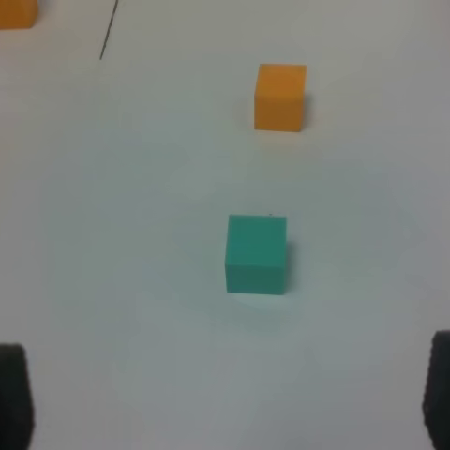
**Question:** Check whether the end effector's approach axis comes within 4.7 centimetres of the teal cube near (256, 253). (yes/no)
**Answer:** No

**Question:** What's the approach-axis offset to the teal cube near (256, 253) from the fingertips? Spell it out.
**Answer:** Twenty-five centimetres

